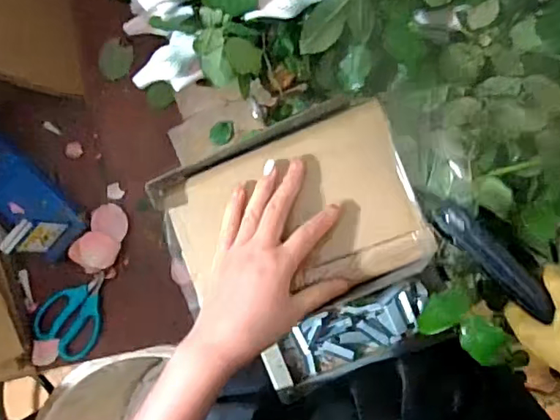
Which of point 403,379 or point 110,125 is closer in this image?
point 403,379

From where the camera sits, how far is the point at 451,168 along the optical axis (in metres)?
0.48

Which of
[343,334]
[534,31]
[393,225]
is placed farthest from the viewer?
[343,334]

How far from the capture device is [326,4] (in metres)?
0.53

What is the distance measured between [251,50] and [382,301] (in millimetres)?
310

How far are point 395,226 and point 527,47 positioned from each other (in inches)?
9.26

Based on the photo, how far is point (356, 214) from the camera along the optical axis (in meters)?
0.48

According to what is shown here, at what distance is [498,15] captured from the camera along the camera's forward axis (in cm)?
54.3

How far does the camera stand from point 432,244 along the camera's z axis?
47.3cm

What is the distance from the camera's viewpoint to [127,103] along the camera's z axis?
2.236 feet

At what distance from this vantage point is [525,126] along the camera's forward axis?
469mm

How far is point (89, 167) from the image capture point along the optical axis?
0.67 m

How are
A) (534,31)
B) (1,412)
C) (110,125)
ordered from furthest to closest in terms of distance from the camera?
(1,412), (110,125), (534,31)

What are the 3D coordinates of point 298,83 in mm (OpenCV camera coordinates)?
(20, -140, 605)

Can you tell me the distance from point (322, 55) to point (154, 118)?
22.3 cm

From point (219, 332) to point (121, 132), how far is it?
34.9 cm

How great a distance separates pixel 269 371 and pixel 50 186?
1.106ft

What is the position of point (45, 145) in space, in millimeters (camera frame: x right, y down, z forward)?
(-285, -78, 671)

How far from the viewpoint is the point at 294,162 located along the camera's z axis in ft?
1.59

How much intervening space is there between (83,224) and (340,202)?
332mm

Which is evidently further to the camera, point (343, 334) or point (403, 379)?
point (343, 334)

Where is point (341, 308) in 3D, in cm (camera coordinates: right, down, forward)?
(7.0, 11.2, 62.0)
